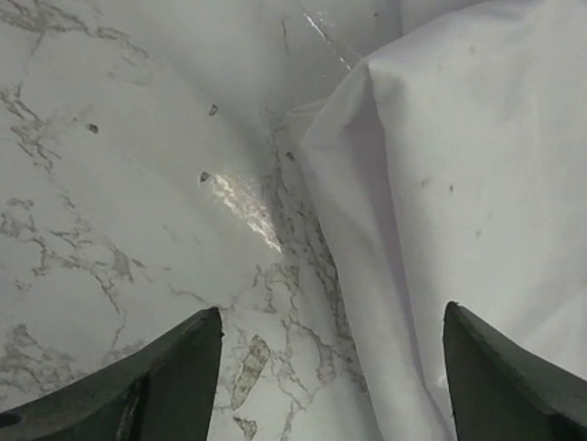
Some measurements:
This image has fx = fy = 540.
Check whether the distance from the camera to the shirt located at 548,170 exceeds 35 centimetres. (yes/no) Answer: No
